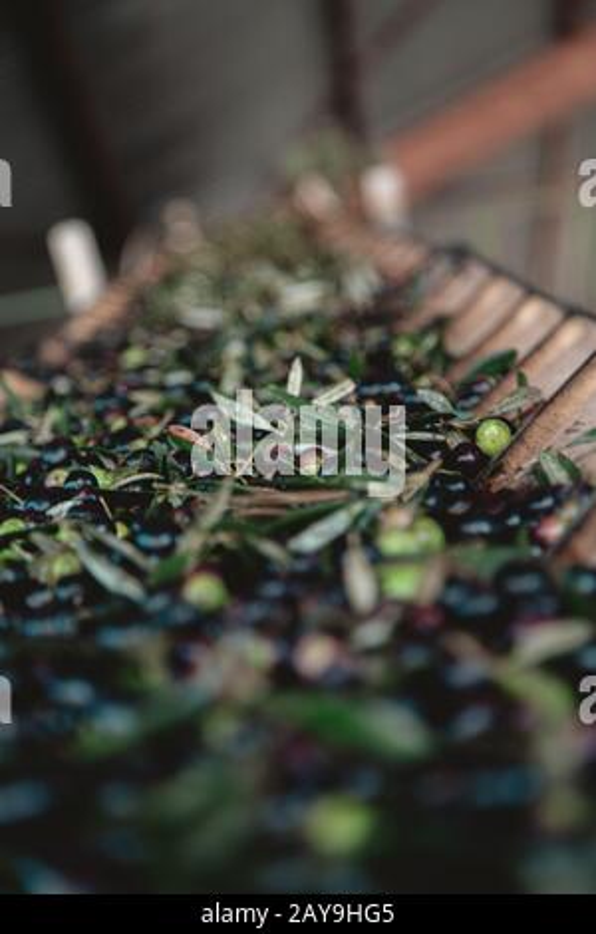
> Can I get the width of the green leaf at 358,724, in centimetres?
Something like 1.5cm.
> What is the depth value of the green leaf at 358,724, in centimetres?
The green leaf at 358,724 sits about 36.0cm away.
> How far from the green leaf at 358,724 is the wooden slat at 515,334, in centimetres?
Close to 36.2cm.
